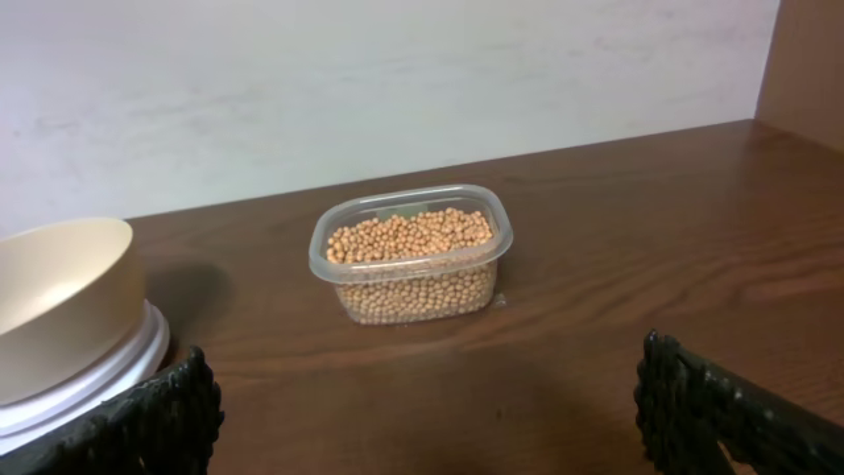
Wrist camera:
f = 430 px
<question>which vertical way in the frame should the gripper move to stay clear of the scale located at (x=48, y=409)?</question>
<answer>up</answer>
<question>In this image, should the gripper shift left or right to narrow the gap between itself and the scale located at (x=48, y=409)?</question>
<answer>left</answer>
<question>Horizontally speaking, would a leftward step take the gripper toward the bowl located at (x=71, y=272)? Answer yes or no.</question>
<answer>yes</answer>
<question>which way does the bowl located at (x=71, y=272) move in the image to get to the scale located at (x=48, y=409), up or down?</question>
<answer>down</answer>
